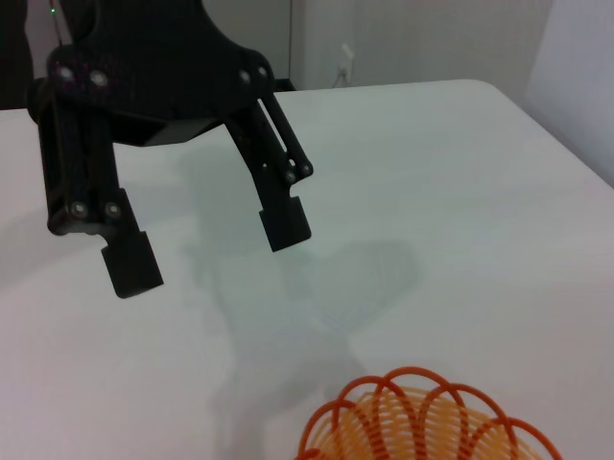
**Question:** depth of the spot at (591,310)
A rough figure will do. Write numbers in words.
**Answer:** four hundred ten millimetres

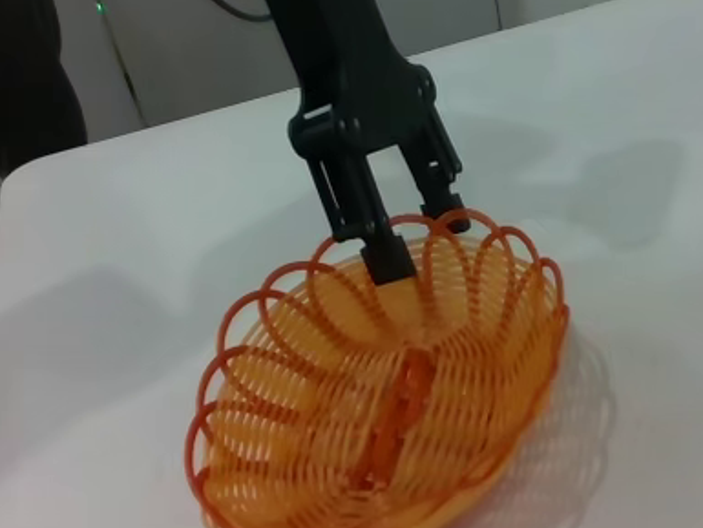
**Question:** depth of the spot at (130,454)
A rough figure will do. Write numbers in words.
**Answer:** four hundred seventeen millimetres

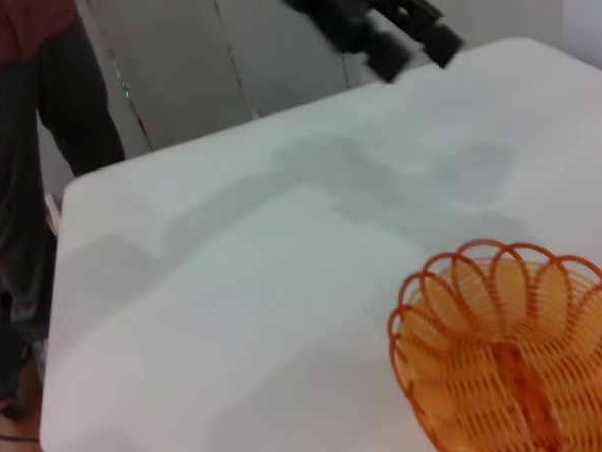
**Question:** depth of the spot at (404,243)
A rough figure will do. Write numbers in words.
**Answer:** four hundred thirty-four millimetres

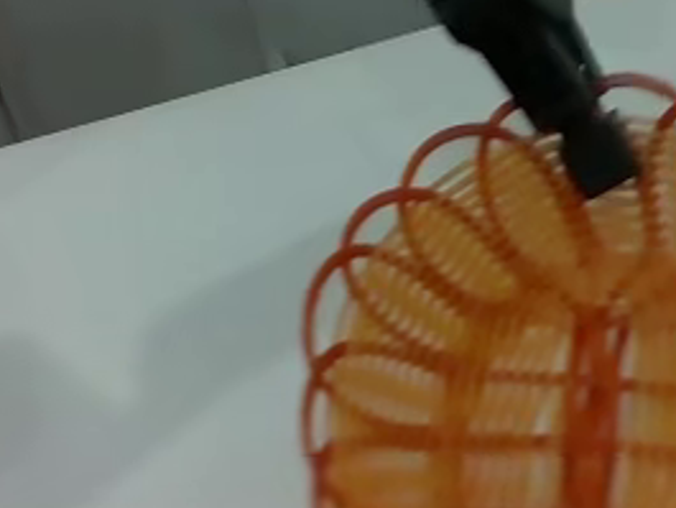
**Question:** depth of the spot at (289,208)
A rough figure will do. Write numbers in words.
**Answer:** five hundred fifty-eight millimetres

